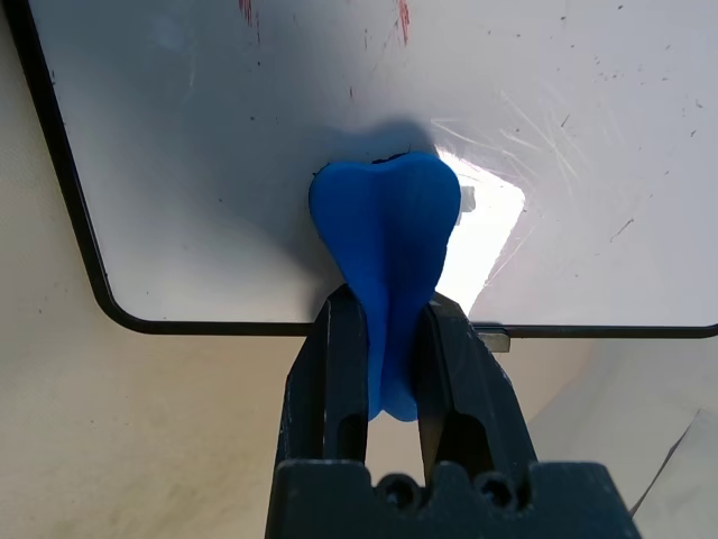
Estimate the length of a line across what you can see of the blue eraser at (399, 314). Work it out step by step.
Real size ≈ 6.9 cm
Endpoints: (379, 160), (414, 419)
Size in pixels = √((414 - 379)² + (419 - 160)²) = 261 px
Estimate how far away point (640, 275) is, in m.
0.140
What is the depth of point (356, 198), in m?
0.101
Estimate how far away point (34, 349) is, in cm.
12.7
